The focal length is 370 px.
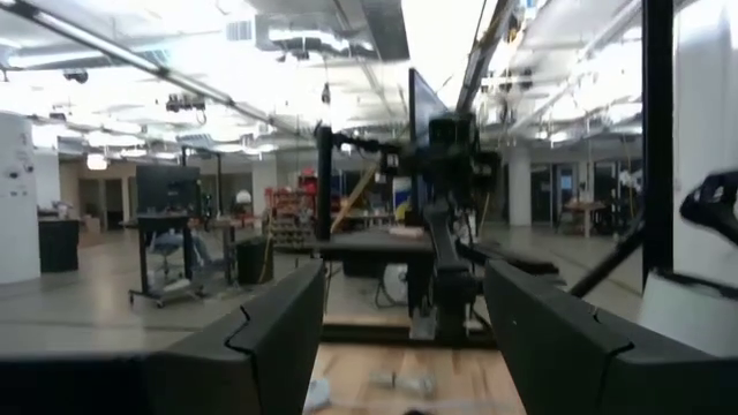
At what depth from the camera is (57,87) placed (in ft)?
14.921

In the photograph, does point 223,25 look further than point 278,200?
No

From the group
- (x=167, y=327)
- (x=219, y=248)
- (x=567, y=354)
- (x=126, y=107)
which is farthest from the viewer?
(x=126, y=107)

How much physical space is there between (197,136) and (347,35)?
2.566 meters

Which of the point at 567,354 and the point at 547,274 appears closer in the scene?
the point at 567,354

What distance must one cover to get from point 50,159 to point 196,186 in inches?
97.17

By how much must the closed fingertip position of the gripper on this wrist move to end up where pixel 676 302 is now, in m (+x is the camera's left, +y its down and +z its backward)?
(-0.285, 0.070, -0.250)

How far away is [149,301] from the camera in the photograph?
3761 millimetres

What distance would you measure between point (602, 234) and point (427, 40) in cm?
332.7

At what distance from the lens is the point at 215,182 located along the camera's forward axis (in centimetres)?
509.2

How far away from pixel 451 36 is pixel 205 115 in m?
3.372

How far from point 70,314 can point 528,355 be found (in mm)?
4468

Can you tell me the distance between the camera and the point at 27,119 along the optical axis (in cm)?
431.3

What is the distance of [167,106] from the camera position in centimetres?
494.1

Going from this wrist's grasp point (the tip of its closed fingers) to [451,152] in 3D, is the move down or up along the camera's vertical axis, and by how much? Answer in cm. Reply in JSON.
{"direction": "up", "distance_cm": 10.2}

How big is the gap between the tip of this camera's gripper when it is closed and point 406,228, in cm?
127.3

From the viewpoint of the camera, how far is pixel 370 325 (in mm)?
810

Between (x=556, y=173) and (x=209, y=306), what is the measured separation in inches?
176.77

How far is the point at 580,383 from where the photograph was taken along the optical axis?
0.213 feet

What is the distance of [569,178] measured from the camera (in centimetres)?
492.4

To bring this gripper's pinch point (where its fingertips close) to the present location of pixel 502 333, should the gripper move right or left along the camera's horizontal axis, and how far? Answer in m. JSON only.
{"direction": "right", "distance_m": 0.022}

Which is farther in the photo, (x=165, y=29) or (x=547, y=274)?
(x=165, y=29)

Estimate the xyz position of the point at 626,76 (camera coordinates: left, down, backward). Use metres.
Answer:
(-3.058, -1.621, -4.445)

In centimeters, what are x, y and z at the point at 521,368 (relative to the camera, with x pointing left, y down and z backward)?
(-3.4, 3.6, -8.4)

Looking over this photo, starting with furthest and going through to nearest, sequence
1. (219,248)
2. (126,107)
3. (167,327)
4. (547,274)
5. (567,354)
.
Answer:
(126,107) → (219,248) → (167,327) → (547,274) → (567,354)

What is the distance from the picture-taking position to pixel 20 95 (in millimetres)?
4238

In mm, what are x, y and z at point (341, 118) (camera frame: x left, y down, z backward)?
(415, -1267, -5079)
